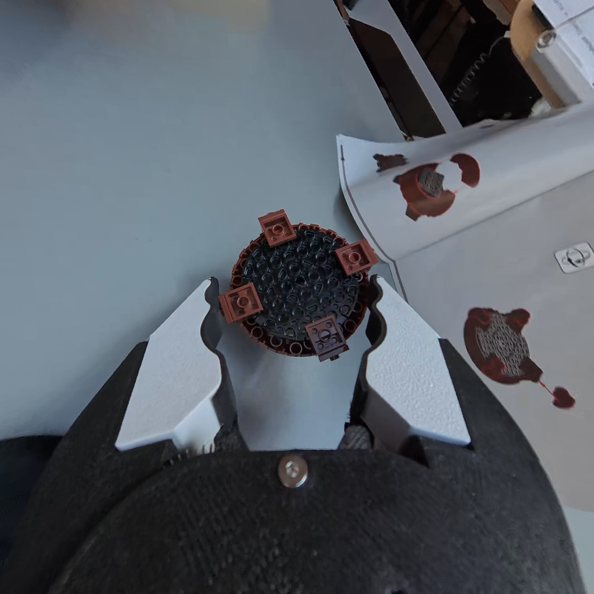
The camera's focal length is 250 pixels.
Under 29 cm from the camera, the round lego build at x=299, y=289?
Answer:
Yes
Under 8 cm from the camera, the grey bench at x=129, y=161?
Answer:
No
Under 420 cm from the camera, the spot at x=497, y=109?
Answer:
Yes
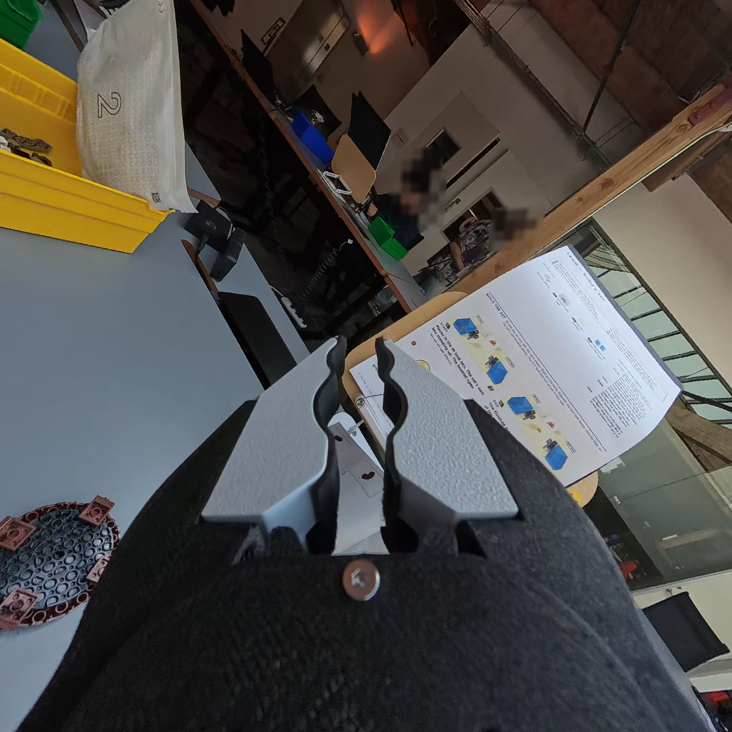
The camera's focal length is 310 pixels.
Under 9.8 cm from the camera, the round build at x=47, y=562?
Answer:
No
Under 60 cm from the camera, the wooden stand at x=585, y=489?
Answer:
Yes
Under 12 cm from the camera, the spot at x=312, y=443?
Answer:
Yes
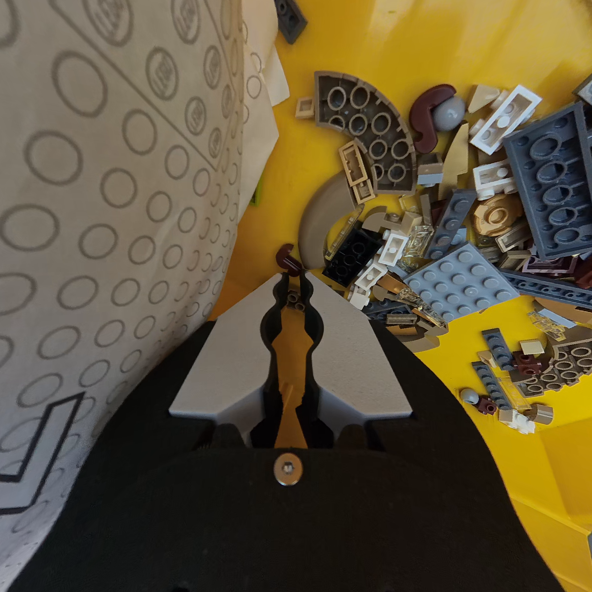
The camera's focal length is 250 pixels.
Under 1.7 cm from the camera, the printed paper bag at x=112, y=160?
Answer:
No
Under 6 cm from the camera, the dark tan quarter-round plate at x=365, y=128?
Answer:
No
Under 14 cm from the camera, the grey square plate at x=461, y=281?
Answer:
Yes
